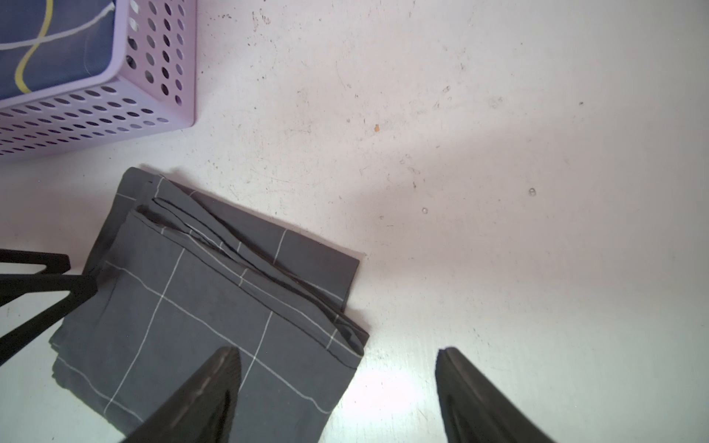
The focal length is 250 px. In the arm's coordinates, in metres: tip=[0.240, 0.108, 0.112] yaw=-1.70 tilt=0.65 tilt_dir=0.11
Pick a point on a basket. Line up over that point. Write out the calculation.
Basket: at (136, 100)
Spot straight below the gripper: (370, 312)
Offset right in the picture ~ -0.184 m
Offset up in the picture ~ 0.157 m
Picture right, in the arm's axes = (cos(yaw), sin(yaw)) = (cos(-1.70), sin(-1.70)) = (-0.129, -0.992)
Picture up, in the arm's axes = (-sin(yaw), cos(yaw)) = (0.992, -0.129)
Move = offset right * picture right + offset up * picture up = -0.184 * (-0.129, -0.992) + 0.157 * (0.992, -0.129) = (0.179, 0.162) m
New position = tip + move = (0.240, 0.108) + (0.179, 0.162) = (0.419, 0.270) m
Distance to move = sqrt(0.179**2 + 0.162**2) = 0.241 m
Lined up before moving (within 0.02 m)? 0.241 >= 0.02, so no
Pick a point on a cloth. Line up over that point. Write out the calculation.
Cloth: at (208, 279)
Spot straight below the gripper: (370, 312)
Offset right in the picture ~ -0.140 m
Offset up in the picture ~ 0.022 m
Picture right, in the arm's axes = (cos(yaw), sin(yaw)) = (cos(-1.70), sin(-1.70)) = (-0.129, -0.992)
Picture up, in the arm's axes = (-sin(yaw), cos(yaw)) = (0.992, -0.129)
Move = offset right * picture right + offset up * picture up = -0.140 * (-0.129, -0.992) + 0.022 * (0.992, -0.129) = (0.040, 0.136) m
New position = tip + move = (0.240, 0.108) + (0.040, 0.136) = (0.280, 0.244) m
Distance to move = sqrt(0.040**2 + 0.136**2) = 0.142 m
Lined up before moving (within 0.02 m)? 0.142 >= 0.02, so no
